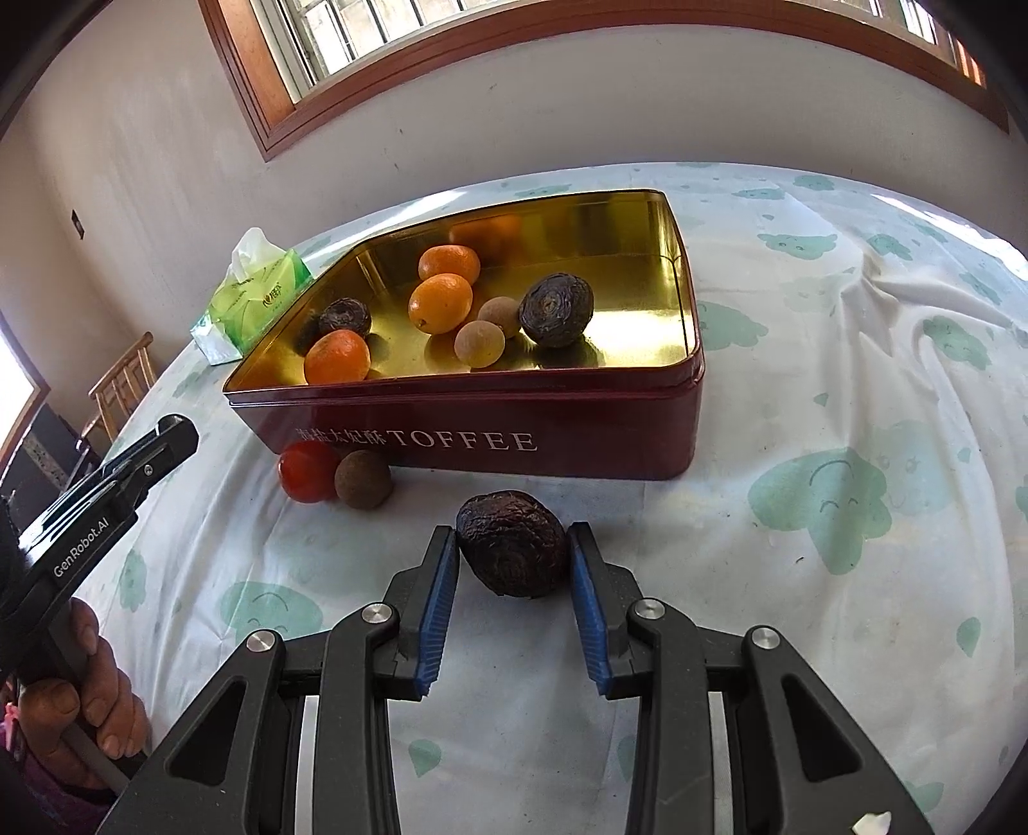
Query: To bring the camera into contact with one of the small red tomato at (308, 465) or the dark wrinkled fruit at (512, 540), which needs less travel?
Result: The dark wrinkled fruit
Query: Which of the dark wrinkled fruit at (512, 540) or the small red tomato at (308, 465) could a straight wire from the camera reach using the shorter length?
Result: The dark wrinkled fruit
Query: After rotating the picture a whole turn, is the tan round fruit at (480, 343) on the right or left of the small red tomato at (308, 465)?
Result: Right
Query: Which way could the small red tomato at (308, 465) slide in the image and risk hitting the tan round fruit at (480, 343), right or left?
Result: Right
